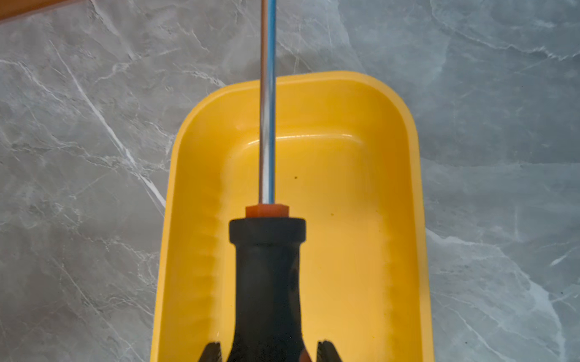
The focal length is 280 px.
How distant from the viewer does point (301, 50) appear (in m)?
0.278

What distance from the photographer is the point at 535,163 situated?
21.3 centimetres

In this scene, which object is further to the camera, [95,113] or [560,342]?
[95,113]

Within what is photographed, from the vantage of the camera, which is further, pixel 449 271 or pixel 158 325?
pixel 449 271

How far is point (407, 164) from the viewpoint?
0.565ft

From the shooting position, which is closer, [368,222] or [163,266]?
[163,266]

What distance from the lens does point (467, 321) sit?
19.8 centimetres

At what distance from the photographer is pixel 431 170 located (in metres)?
0.226

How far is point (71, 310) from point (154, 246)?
0.106m

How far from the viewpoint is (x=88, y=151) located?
306 millimetres

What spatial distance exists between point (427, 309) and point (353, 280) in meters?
0.075

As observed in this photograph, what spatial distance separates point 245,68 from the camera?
0.941 ft

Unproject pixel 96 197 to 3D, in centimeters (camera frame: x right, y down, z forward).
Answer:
(-20.5, 1.6, 29.1)

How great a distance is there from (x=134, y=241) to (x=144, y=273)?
0.031m

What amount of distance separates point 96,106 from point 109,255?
0.160 m

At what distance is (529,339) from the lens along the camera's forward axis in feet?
0.619

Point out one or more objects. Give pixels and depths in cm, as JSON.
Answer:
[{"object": "screwdriver", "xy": [268, 283], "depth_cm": 8.0}]

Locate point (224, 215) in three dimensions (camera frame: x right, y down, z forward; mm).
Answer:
(-59, 29, 248)
